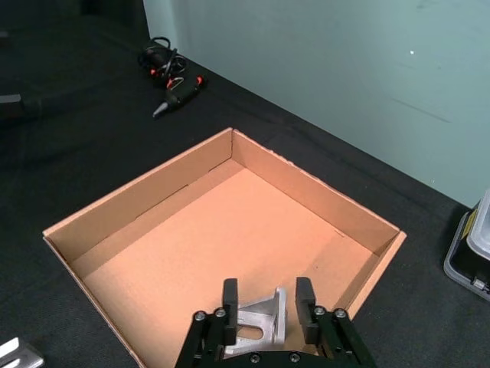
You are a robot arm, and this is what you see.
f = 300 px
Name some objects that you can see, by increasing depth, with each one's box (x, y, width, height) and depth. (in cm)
- silver metal bracket: [224, 288, 62, 70]; 21.9 cm
- open cardboard box: [44, 129, 362, 239]; 26.3 cm

